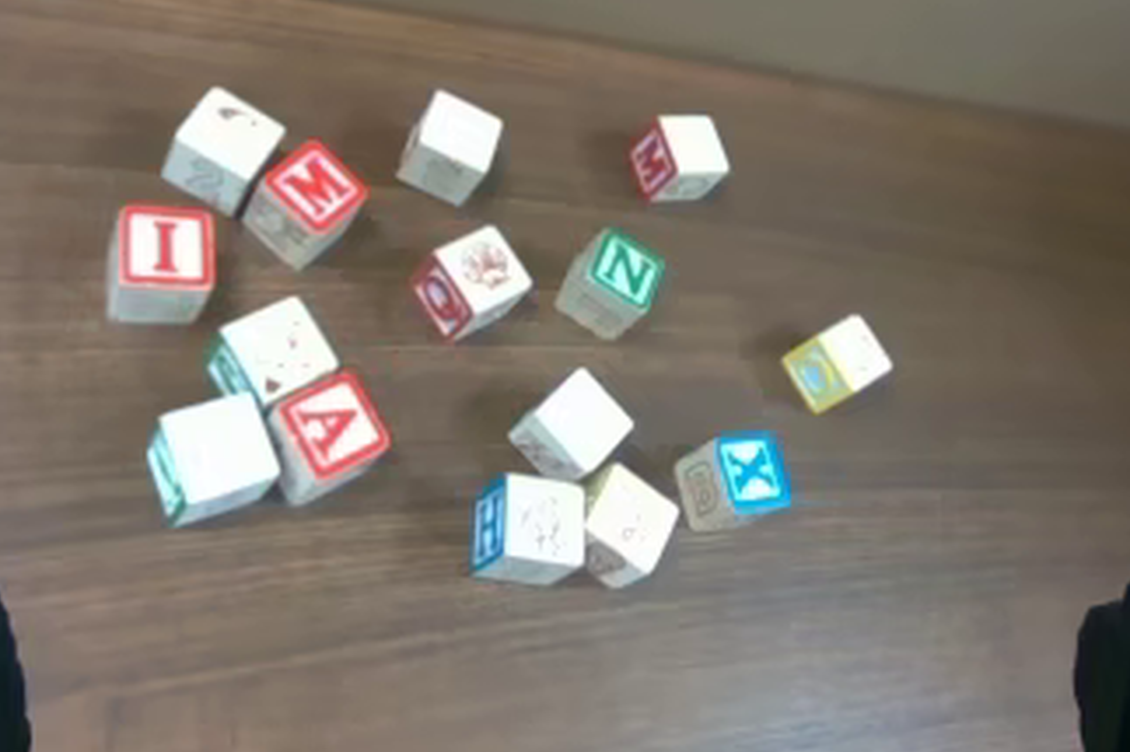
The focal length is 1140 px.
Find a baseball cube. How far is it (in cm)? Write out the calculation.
Location: (229, 134)
Edges: (183, 127), (257, 172)
Size in the image = sqrt((257 - 183)**2 + (172 - 127)**2) = 87 px
True size ~ 3.1 cm
Depth = focal length * true size / size in the image = 1140 * 3.1 / 87 = 40.6 cm
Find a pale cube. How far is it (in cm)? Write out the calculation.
Location: (211, 459)
Edges: (156, 476), (266, 440)
Size in the image = sqrt((266 - 156)**2 + (476 - 440)**2) = 116 px
True size ~ 3.5 cm
Depth = focal length * true size / size in the image = 1140 * 3.5 / 116 = 34.4 cm
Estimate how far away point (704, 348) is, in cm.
50.9
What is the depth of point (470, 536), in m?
0.414
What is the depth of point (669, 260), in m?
0.526
